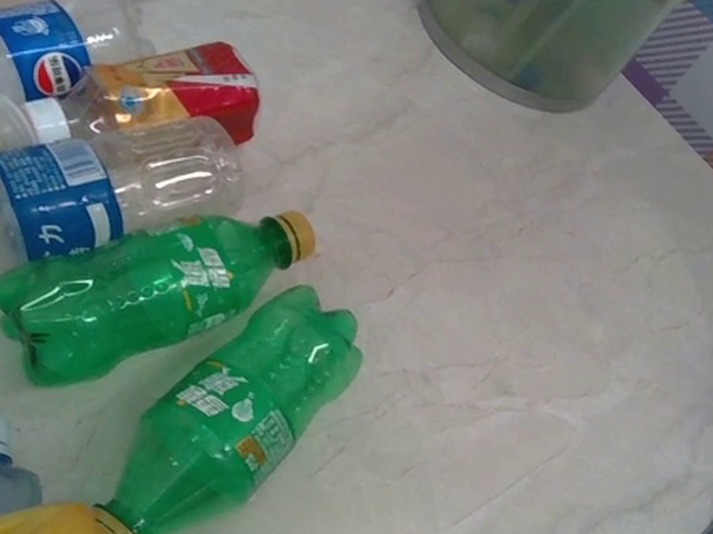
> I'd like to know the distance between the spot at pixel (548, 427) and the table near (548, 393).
2.5 cm
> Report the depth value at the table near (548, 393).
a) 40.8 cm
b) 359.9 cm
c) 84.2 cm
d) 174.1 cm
a
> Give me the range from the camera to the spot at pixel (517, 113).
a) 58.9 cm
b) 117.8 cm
a
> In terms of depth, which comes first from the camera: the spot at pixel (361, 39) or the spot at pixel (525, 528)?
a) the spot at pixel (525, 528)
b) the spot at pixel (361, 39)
a
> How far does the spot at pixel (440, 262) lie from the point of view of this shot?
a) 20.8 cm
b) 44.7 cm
b
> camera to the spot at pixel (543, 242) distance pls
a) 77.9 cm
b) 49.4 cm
b
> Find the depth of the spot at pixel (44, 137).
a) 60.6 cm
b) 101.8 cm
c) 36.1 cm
c
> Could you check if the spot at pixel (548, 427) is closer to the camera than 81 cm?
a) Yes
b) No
a
